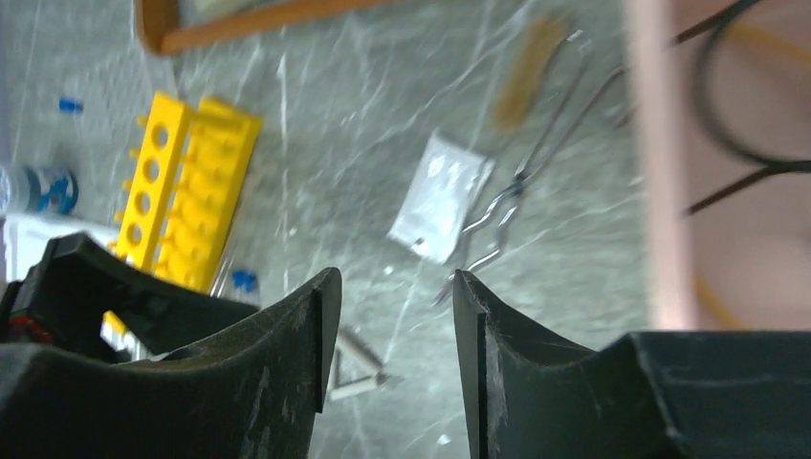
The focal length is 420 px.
Which way does the brush at (x=547, y=29) travel if it's shoved inward, toward the photo's middle, right or left?
A. right
B. left
B
Should a rope on the yellow holed rack at (x=184, y=185) be pulled rightwards to centre it in the frame?
A. no
B. yes
B
